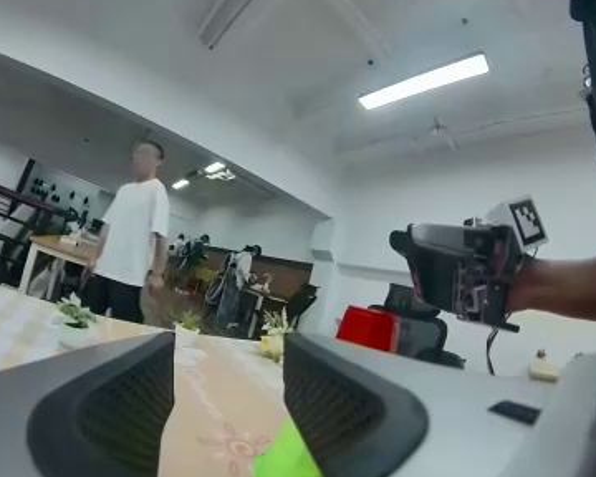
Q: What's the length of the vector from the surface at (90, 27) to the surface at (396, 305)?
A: Somewhere around 3.64 m.
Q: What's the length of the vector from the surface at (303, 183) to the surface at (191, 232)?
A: Somewhere around 2.80 m.
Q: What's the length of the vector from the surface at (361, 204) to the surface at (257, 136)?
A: Somewhere around 1.89 m.
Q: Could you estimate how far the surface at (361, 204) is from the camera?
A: Depth: 3.89 m.
